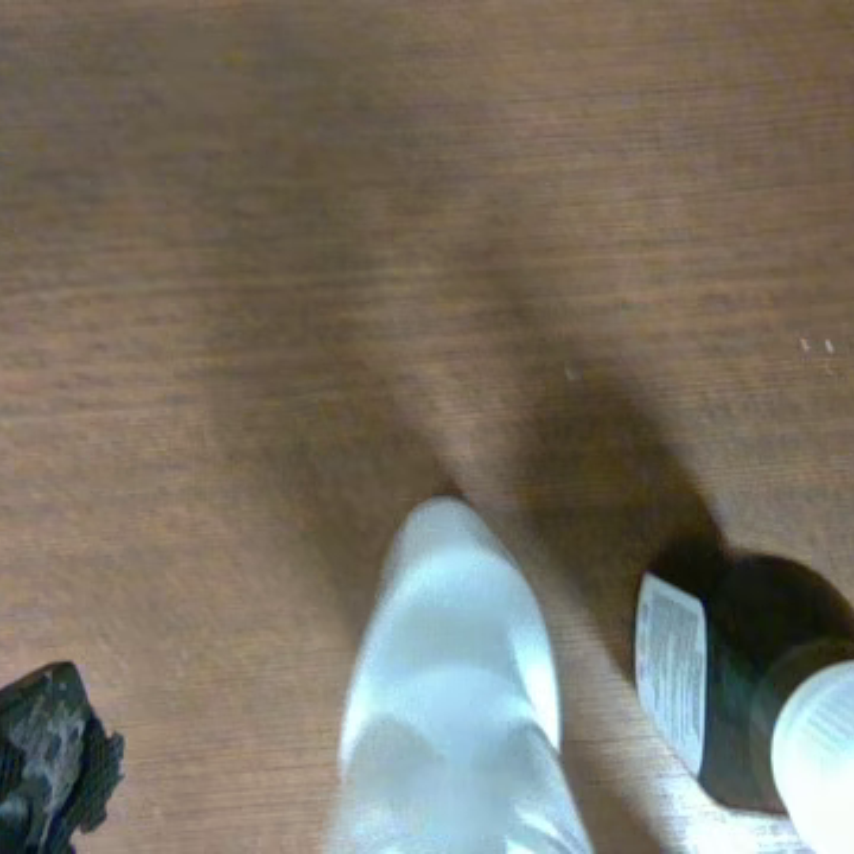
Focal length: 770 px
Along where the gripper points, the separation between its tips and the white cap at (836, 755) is 1.2 cm.
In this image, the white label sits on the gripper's right.
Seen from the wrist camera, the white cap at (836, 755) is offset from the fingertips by 5.6 cm right.
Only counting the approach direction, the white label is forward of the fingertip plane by 7.3 cm.
